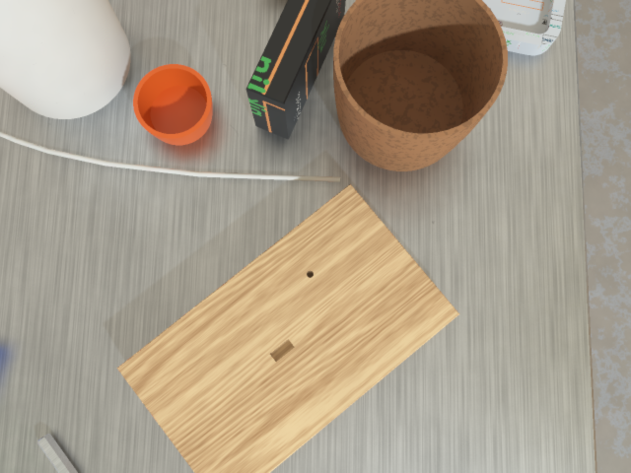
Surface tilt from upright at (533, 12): 90 deg
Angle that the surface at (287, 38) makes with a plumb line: 90 deg
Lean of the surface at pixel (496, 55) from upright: 1 deg
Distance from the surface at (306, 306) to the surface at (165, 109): 0.164m
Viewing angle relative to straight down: 10 deg
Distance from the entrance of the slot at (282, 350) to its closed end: 0.004m
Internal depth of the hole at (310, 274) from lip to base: 0.008m
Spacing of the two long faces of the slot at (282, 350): 0.006m
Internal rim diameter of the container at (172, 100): 0.044m
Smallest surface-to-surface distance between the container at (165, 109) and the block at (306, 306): 0.088m
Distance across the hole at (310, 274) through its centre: 0.004m
